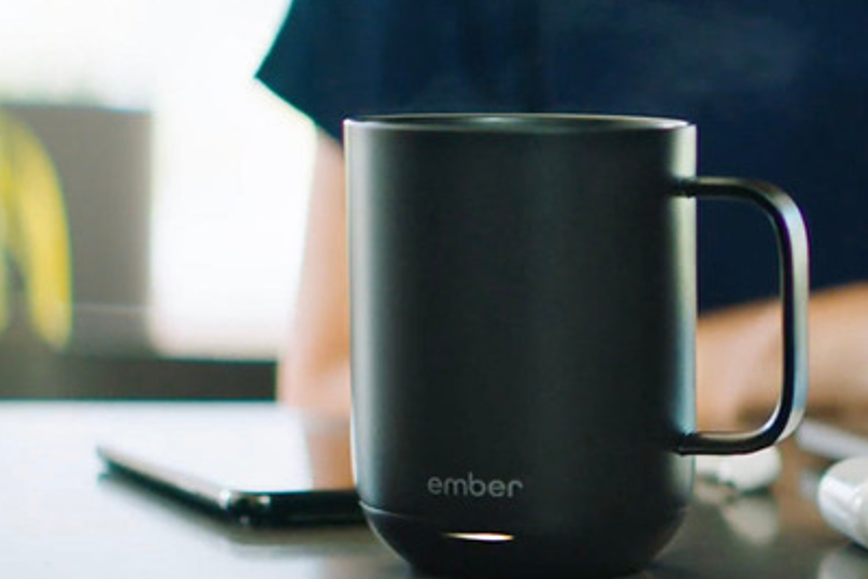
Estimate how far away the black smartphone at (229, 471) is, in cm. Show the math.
Edges: (96, 449), (362, 520)
Real span across the view ≈ 10.4 cm
Apparent span = √((362 - 96)² + (520 - 449)²) = 275 px
Focal length ≈ 1820 px
Depth = focal length × real span / apparent span = 1820 × 10.4 / 275 = 68.8 cm
